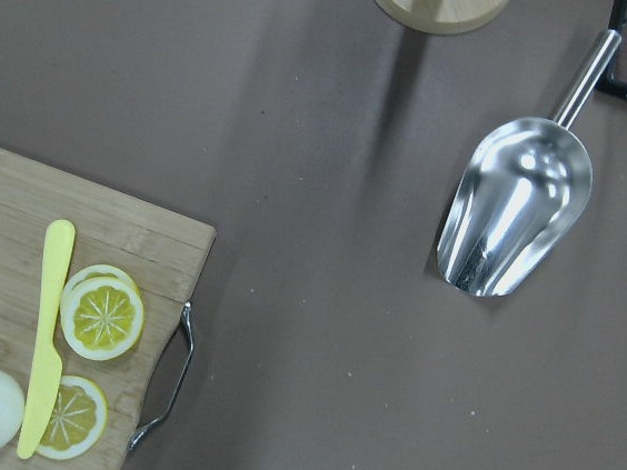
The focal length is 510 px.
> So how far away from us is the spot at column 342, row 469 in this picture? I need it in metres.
0.39 meters
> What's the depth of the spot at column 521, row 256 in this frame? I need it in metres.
0.41 meters
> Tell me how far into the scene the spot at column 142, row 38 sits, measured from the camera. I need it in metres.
0.46 meters
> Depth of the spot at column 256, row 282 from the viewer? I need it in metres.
0.42 meters
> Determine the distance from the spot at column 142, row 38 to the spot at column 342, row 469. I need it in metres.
0.40 meters
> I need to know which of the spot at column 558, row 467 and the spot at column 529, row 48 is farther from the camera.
the spot at column 529, row 48
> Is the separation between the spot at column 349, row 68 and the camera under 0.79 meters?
yes
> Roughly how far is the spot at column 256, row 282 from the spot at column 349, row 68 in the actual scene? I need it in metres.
0.21 meters
